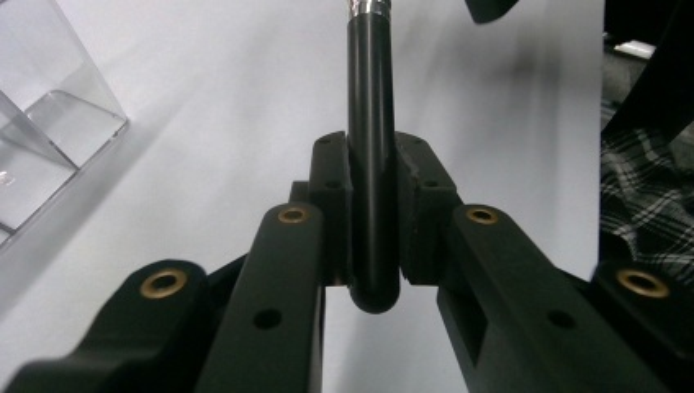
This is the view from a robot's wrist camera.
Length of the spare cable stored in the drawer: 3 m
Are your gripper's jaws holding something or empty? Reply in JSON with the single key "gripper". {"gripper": "holding something"}
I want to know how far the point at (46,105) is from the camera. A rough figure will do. Looking through the camera, the point at (46,105) is about 6 inches away.
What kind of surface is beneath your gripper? It is a plain, smooth white surface, like a tabletop.
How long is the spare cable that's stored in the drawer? 3 m
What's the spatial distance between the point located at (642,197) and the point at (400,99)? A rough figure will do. The real-world distance between the point located at (642,197) and the point at (400,99) is approximately 7 inches.
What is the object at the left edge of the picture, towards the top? It is a clear plastic container with dividers.
